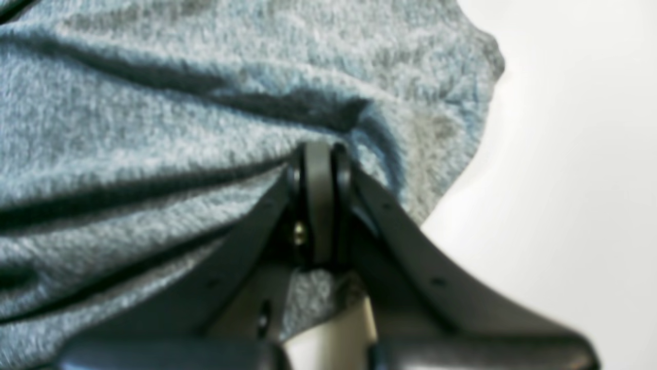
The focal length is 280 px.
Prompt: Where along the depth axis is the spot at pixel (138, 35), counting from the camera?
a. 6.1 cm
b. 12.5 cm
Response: b. 12.5 cm

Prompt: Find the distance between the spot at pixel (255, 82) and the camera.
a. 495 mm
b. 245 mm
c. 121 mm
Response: c. 121 mm

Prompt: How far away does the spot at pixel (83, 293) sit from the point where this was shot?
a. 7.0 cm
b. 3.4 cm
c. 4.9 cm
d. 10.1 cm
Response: d. 10.1 cm

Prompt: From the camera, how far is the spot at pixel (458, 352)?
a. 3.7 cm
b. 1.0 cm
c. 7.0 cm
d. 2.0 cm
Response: a. 3.7 cm

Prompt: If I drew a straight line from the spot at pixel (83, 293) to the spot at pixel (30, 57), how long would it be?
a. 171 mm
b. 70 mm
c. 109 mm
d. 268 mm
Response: c. 109 mm

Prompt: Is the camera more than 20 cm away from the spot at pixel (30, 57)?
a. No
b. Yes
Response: a. No

